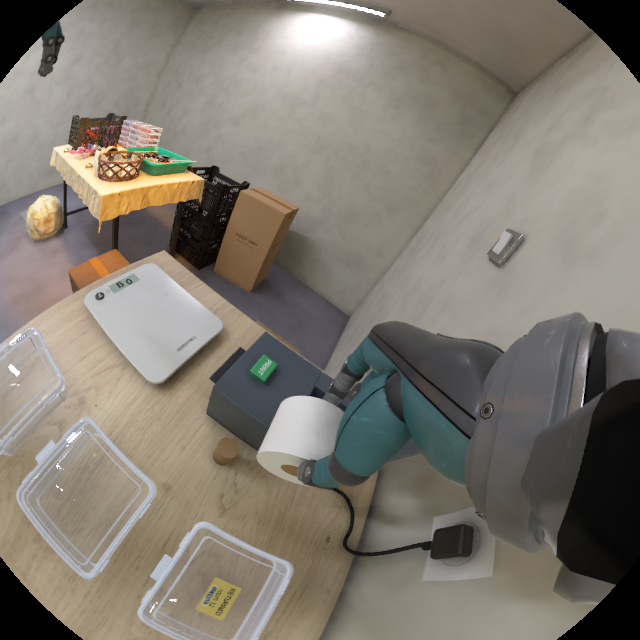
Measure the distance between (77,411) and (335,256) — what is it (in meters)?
2.040

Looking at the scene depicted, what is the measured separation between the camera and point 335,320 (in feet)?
6.980

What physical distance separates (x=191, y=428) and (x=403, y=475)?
0.310 metres

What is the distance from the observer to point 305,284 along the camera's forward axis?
229.0cm

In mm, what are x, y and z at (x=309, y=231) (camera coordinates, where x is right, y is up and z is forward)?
(-92, 779, 2013)

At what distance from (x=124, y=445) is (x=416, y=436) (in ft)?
1.049

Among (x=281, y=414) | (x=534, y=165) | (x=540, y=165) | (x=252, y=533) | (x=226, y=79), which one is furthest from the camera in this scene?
(x=226, y=79)

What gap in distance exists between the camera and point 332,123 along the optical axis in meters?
1.467

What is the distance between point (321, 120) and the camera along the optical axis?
1476 millimetres

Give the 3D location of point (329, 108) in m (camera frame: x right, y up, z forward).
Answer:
(0.076, 1.702, 1.401)

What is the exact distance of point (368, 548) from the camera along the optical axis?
220mm

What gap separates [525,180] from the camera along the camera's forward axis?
405 mm

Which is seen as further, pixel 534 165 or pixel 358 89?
pixel 358 89

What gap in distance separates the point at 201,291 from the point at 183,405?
0.784ft

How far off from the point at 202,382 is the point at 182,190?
1.240m

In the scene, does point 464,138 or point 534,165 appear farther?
point 464,138

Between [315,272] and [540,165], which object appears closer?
[540,165]

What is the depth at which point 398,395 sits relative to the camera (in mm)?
81

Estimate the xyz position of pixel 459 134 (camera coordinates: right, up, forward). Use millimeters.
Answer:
(1041, 1384, 1192)

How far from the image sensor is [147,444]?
0.702 feet

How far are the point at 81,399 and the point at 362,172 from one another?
2.010m

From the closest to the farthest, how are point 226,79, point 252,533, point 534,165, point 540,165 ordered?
point 252,533
point 540,165
point 534,165
point 226,79

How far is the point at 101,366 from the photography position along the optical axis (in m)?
0.235
